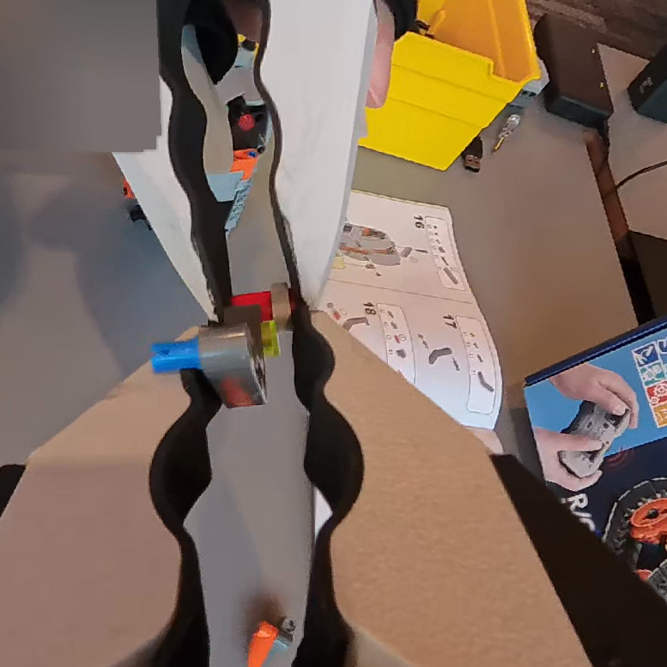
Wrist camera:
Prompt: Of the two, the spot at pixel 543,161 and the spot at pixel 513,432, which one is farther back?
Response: The spot at pixel 543,161

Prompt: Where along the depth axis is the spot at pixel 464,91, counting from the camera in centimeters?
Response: Around 49.5 centimeters

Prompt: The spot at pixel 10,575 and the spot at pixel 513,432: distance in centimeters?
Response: Around 40.3 centimeters

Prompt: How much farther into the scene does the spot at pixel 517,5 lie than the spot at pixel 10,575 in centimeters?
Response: Around 45.9 centimeters

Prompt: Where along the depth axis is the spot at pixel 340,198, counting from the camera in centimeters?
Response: Around 15.0 centimeters

